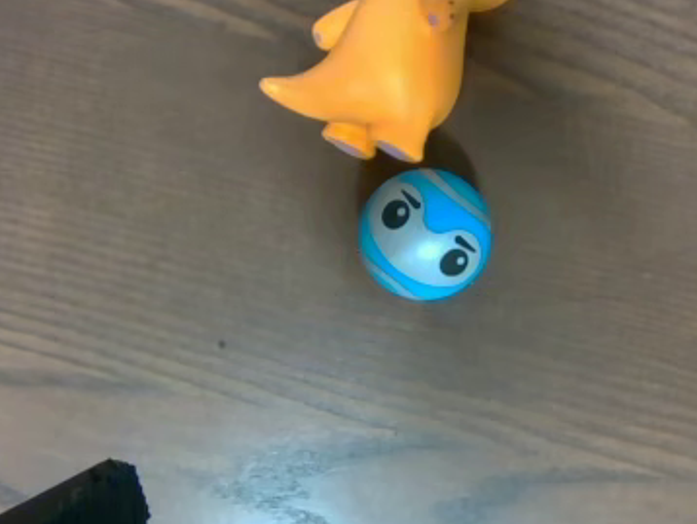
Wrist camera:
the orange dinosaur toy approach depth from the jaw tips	19.9 centimeters
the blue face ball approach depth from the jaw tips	16.6 centimeters
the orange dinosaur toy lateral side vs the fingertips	left
